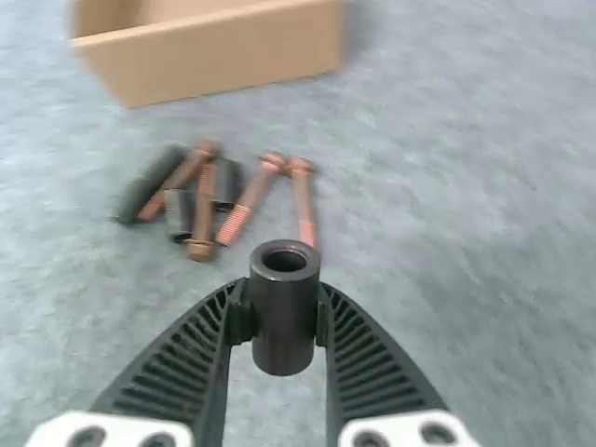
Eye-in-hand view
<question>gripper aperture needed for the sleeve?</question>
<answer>Approximately 1.9 centimetres.</answer>
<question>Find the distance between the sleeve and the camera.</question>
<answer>Approximately 11.2 centimetres.</answer>
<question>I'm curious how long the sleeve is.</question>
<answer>Approximately 4.2 centimetres.</answer>
